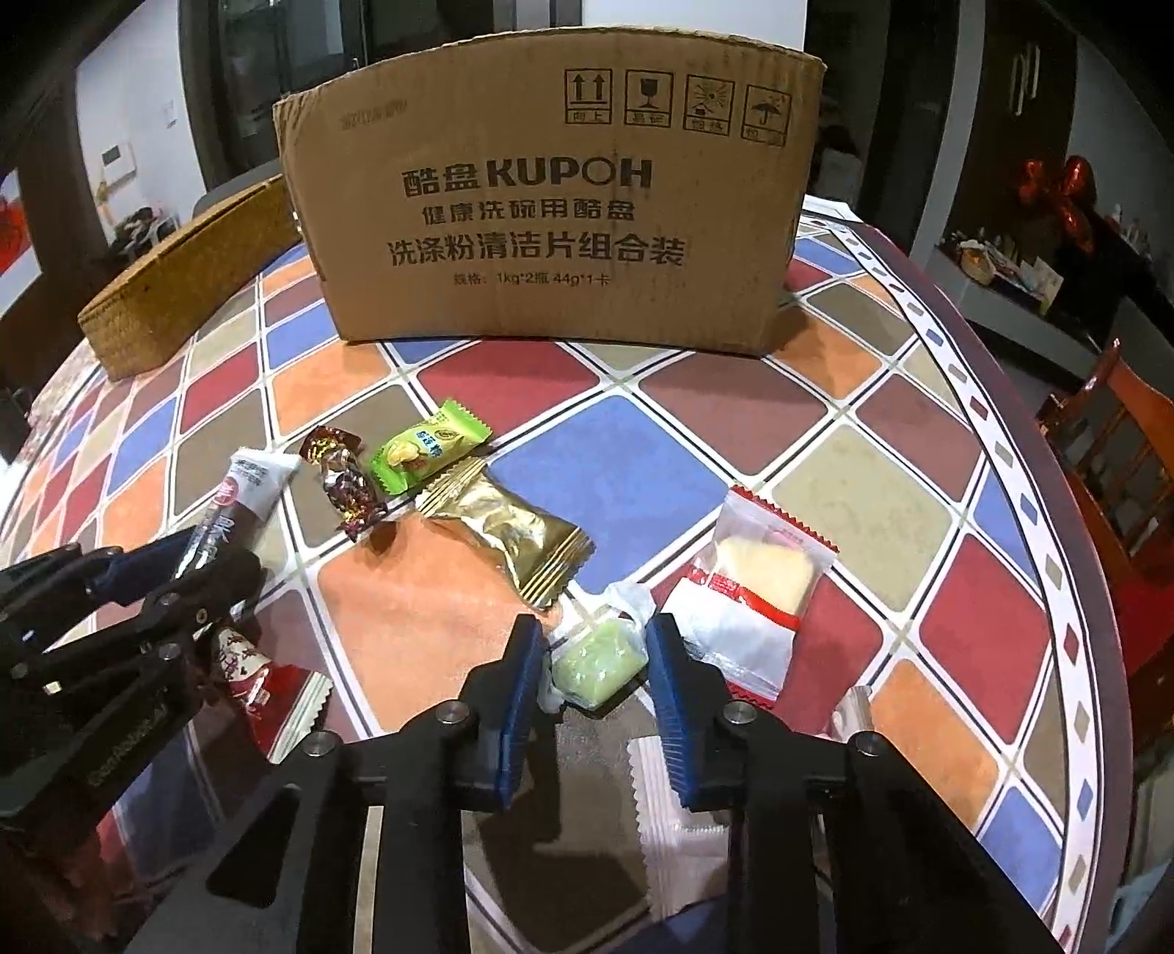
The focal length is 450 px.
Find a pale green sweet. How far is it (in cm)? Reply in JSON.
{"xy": [593, 671], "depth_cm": 11.3}
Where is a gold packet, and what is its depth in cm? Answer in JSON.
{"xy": [544, 548], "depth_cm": 13.7}
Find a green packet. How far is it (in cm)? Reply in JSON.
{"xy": [442, 439], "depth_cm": 15.6}
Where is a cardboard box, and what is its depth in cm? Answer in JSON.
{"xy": [560, 183], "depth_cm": 14.2}
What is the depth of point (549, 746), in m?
0.11
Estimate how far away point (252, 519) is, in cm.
14.5
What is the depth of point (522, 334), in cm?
20.9
